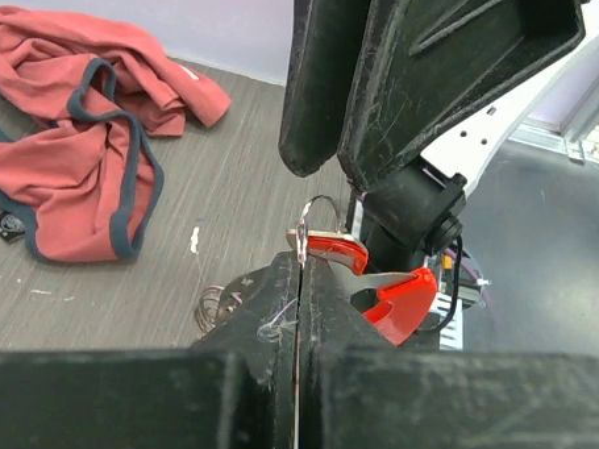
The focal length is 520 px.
The z-distance from the camera to the point at column 593, row 311 is 56.3 cm.
The segment joining the point at column 183, row 138 and the point at column 127, row 45 has a length of 12.1 cm.
The depth of the point at column 177, row 132 is 60.6 cm.
Of the point at column 281, row 362 and the point at column 540, row 254, the more remote from the camera is the point at column 540, row 254.
